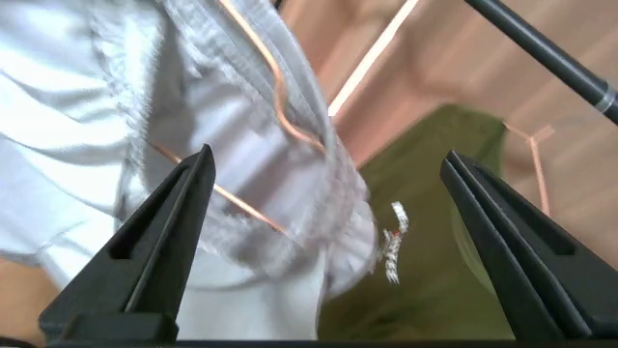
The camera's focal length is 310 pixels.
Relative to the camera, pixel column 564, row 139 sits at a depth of 51.6 cm.
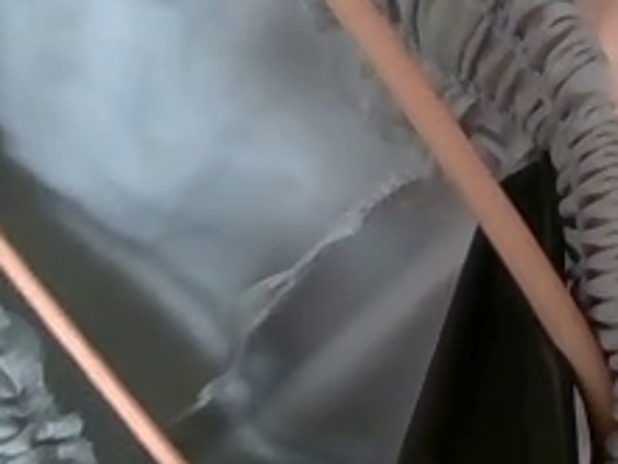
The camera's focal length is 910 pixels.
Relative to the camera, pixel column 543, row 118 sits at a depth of 12.0 cm.
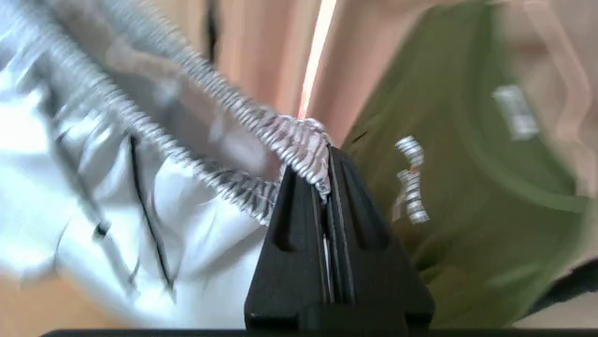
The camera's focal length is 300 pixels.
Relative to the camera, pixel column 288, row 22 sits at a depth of 62.6 cm.
